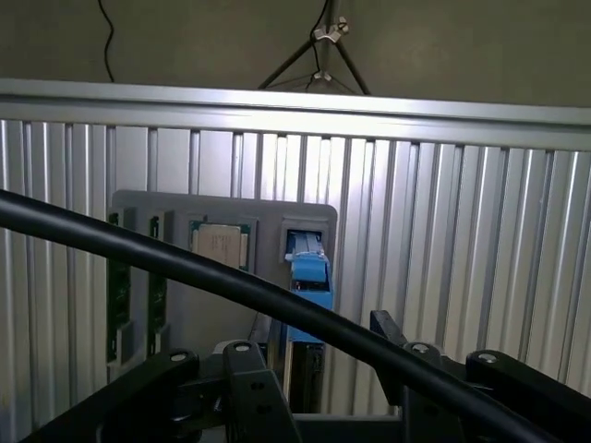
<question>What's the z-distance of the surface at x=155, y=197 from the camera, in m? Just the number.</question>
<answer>0.332</answer>
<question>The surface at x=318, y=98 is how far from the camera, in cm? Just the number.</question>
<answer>32.6</answer>
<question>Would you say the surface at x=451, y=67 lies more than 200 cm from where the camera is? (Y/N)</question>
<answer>N</answer>
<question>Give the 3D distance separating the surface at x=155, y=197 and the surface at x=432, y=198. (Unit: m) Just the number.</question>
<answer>0.254</answer>
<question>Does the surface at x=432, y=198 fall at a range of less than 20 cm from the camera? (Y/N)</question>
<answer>N</answer>
